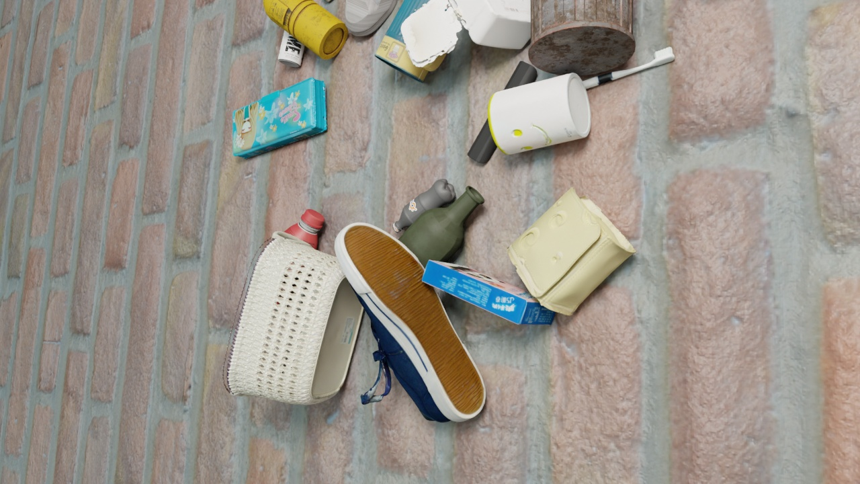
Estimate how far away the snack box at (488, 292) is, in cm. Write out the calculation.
Edges: (426, 265), (552, 322)
True size across the line of sight ≈ 17.6 cm
Apparent size = √((552 − 426)² + (322 − 265)²) = 138 px
Focal length ≈ 620 px
Depth = focal length × true size / apparent size = 620 × 17.6 / 138 = 79.1 cm
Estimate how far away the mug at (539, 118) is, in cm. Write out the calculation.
Edges: (488, 125), (589, 103)
True size across the line of sight ≈ 13.0 cm
Apparent size = √((589 − 488)² + (125 − 103)²) = 103 px
Depth = focal length × true size / apparent size = 620 × 13.0 / 103 = 78.3 cm
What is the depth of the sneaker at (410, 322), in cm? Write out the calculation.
Edges: (354, 222), (459, 421)
True size across the line of sight ≈ 29.9 cm
Apparent size = √((459 − 354)² + (421 − 222)²) = 225 px
Depth = focal length × true size / apparent size = 620 × 29.9 / 225 = 82.4 cm
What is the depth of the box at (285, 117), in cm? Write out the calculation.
Edges: (232, 134), (326, 101)
True size across the line of sight ≈ 18.0 cm
Apparent size = √((326 − 232)² + (134 − 101)²) = 100 px
Depth = focal length × true size / apparent size = 620 × 18.0 / 100 = 111.6 cm
